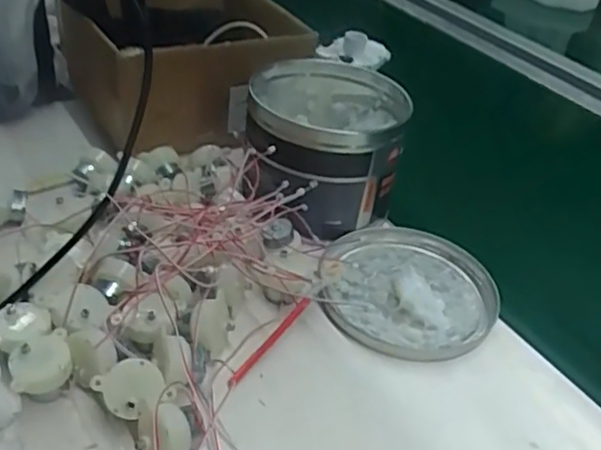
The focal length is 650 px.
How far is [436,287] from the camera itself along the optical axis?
485 mm

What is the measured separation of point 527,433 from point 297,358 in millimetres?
146

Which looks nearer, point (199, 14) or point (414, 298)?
point (414, 298)

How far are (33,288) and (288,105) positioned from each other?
0.887ft

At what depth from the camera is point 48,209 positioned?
47.1 centimetres

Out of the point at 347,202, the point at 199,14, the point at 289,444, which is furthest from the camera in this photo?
the point at 199,14

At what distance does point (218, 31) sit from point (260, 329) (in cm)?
33.9

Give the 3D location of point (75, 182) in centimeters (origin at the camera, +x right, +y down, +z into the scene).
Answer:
(-17.3, -3.3, 49.7)

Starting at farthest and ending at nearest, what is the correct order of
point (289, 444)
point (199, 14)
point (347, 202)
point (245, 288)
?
point (199, 14)
point (347, 202)
point (245, 288)
point (289, 444)

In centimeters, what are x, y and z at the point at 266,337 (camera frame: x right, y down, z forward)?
(-2.2, 7.3, 42.0)

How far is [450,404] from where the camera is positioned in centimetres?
39.8

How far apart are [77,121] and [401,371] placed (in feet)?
1.228

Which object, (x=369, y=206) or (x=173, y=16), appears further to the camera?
(x=173, y=16)

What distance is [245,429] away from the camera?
36.6cm

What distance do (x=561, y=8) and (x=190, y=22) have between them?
831 millimetres

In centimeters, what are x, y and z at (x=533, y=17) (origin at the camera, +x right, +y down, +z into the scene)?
(44.4, -39.5, 122.9)

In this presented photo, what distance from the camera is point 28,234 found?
0.465 meters

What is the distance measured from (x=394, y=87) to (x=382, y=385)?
0.252 meters

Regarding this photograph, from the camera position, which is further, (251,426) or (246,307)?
(246,307)

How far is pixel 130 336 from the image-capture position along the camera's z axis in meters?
0.385

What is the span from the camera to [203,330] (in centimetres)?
39.6

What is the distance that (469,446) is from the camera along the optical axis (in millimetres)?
373

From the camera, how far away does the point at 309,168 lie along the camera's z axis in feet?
1.534
